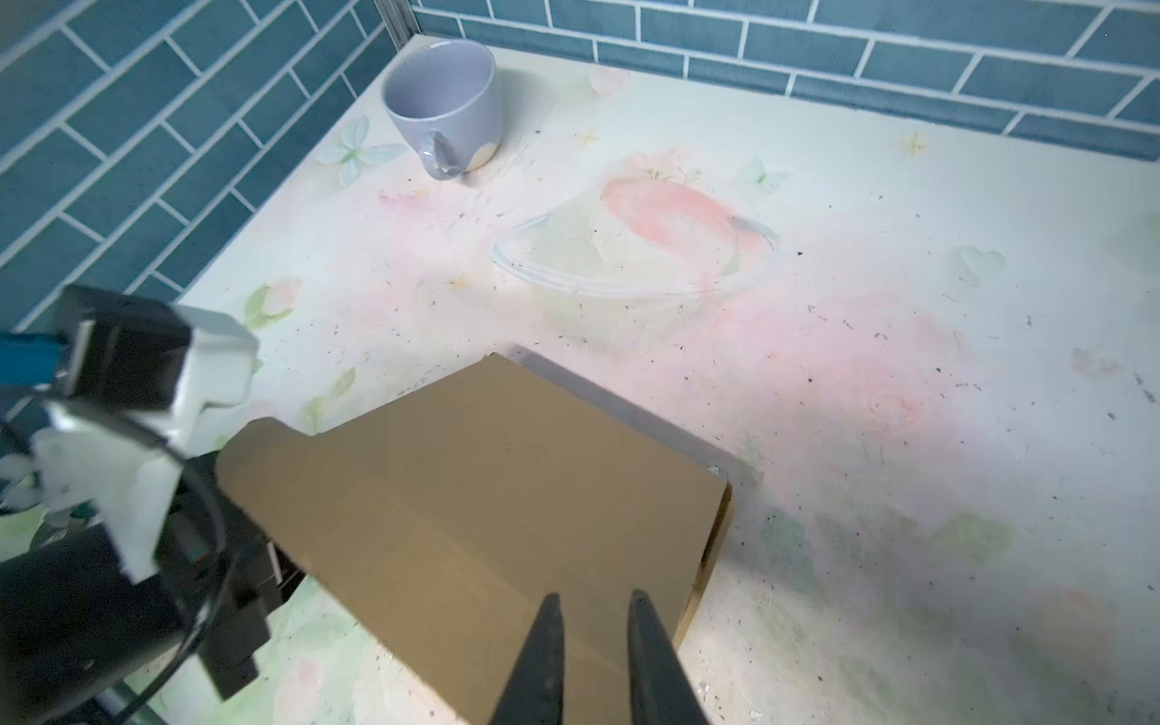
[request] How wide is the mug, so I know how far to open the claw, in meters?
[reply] Somewhere near 0.106m.
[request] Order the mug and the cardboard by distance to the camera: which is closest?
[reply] The closer one is the cardboard.
